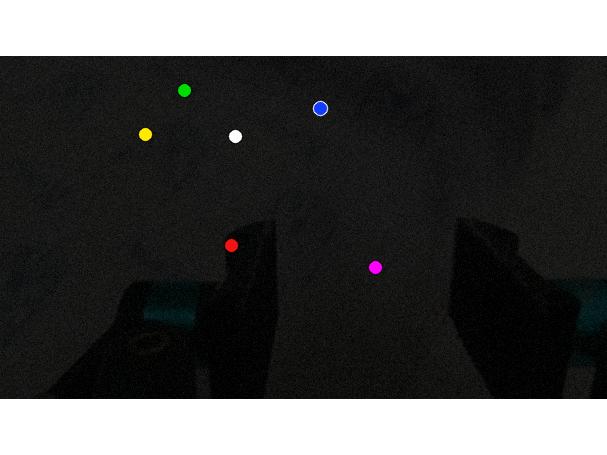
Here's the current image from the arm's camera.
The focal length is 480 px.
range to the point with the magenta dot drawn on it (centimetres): 13.5
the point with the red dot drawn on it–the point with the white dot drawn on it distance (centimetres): 8.4
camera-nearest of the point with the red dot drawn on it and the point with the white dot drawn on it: point with the red dot drawn on it
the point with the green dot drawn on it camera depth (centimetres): 18.4
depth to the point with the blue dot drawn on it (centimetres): 17.5
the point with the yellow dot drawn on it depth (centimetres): 17.1
